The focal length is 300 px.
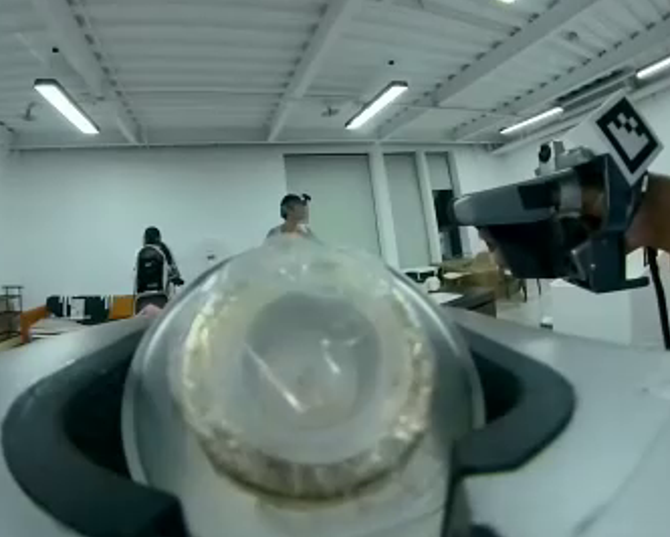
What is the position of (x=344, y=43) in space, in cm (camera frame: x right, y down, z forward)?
(12.0, -196.3, 219.9)

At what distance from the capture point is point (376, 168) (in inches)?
204.55

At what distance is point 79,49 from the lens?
1422 millimetres

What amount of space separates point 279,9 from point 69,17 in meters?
1.562

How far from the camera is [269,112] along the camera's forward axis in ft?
11.534

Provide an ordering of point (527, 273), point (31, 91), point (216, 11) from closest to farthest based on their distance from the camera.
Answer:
point (527, 273)
point (216, 11)
point (31, 91)

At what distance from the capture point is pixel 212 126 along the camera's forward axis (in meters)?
3.724

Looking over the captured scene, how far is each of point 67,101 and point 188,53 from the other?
3.840 ft

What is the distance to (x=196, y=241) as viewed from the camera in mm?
4057

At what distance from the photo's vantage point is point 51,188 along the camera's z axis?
3158mm

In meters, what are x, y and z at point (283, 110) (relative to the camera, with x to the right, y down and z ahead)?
(-0.597, -1.834, 3.186)

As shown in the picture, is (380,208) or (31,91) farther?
(380,208)

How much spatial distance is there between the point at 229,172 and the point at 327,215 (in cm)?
174.4

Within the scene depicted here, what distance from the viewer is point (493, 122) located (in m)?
4.661

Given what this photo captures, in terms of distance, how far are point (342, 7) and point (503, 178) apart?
19.611 ft

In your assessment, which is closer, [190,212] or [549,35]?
[549,35]

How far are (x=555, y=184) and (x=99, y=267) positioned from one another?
4.753 m

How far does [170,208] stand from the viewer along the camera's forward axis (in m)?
3.879

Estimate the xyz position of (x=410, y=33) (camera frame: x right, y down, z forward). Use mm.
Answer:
(741, -2032, 2143)

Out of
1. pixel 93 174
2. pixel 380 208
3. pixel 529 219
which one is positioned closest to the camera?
pixel 529 219

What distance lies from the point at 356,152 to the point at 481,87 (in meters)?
2.341

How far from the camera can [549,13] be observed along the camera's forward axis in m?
1.854

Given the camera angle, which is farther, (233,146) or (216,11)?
(233,146)
